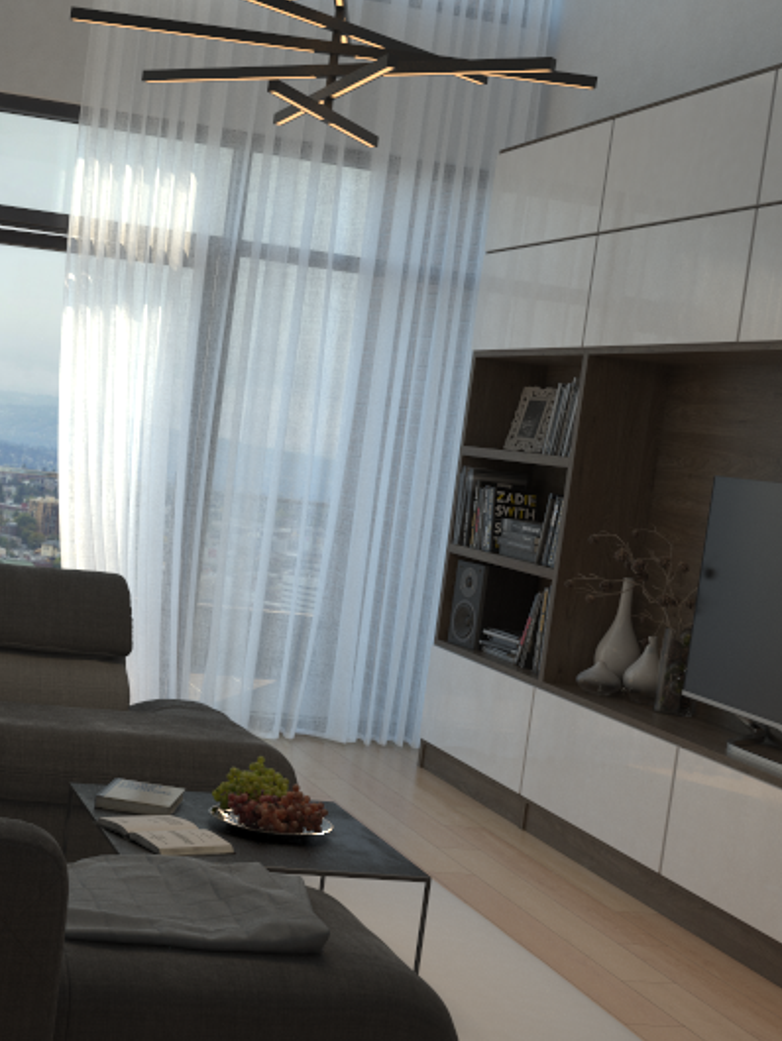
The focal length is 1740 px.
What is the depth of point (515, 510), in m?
6.651
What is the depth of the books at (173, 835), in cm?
390.9
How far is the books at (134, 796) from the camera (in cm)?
422.8
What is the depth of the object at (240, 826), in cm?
412.7
